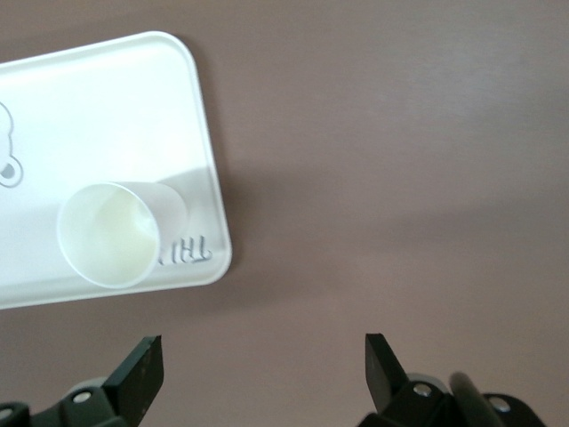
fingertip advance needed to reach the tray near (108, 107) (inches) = 6.2
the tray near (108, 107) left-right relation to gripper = left
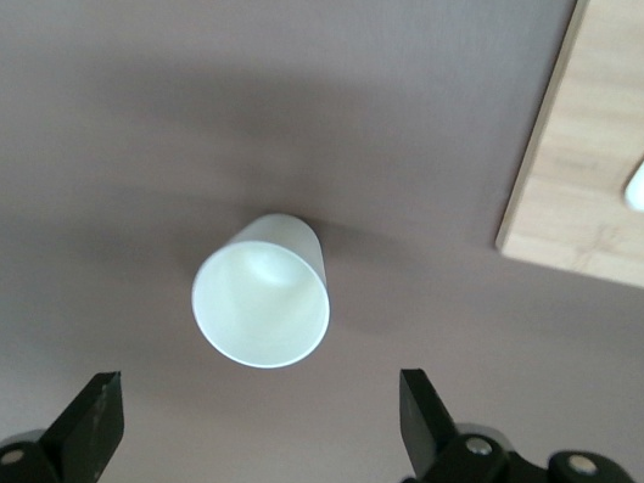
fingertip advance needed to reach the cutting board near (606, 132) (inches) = 4.7
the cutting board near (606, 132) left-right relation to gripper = right
